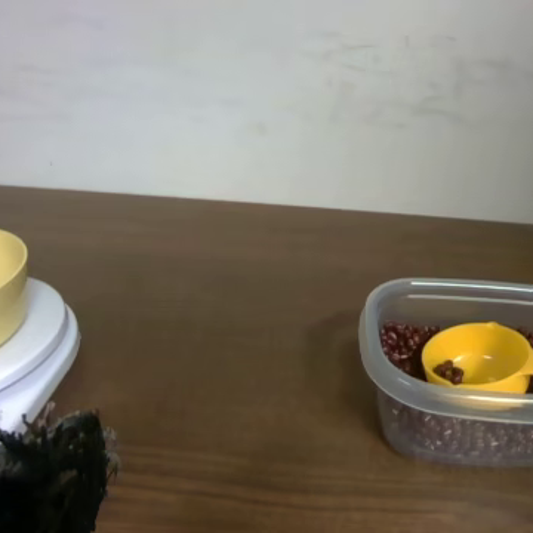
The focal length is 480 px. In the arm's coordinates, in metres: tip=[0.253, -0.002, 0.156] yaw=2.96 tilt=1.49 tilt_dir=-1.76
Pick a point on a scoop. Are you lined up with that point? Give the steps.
Scoop: at (490, 356)
Where the gripper would land if lowered straight down: below the image
Offset right in the image ≈ 0.106 m
Offset up in the image ≈ 0.179 m
Image right, in the arm's axes = (cos(yaw), sin(yaw)) = (cos(2.96), sin(2.96)) = (-0.984, 0.181)
Image up, in the arm's axes = (-sin(yaw), cos(yaw)) = (-0.181, -0.984)
Move = offset right · image right + offset up · image up = 0.106 · (-0.984, 0.181) + 0.179 · (-0.181, -0.984) = (-0.137, -0.157) m
New position = tip + move = (0.253, -0.002) + (-0.137, -0.157) = (0.116, -0.159) m
Distance to move = √((-0.137)² + (-0.157)²) = 0.208 m
Lined up (within 0.02 m)? 0.208 ≥ 0.02, so no
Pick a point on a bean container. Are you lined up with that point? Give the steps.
Bean container: at (490, 430)
Where the gripper would land if lowered straight down: below the image
Offset right in the image ≈ 0.092 m
Offset up in the image ≈ 0.122 m
Image right, in the arm's axes = (cos(yaw), sin(yaw)) = (cos(2.96), sin(2.96)) = (-0.984, 0.181)
Image up, in the arm's axes = (-sin(yaw), cos(yaw)) = (-0.181, -0.984)
Move = offset right · image right + offset up · image up = 0.092 · (-0.984, 0.181) + 0.122 · (-0.181, -0.984) = (-0.113, -0.103) m
New position = tip + move = (0.253, -0.002) + (-0.113, -0.103) = (0.140, -0.105) m
Distance to move = √((-0.113)² + (-0.103)²) = 0.153 m
Lined up (within 0.02 m)? 0.153 ≥ 0.02, so no
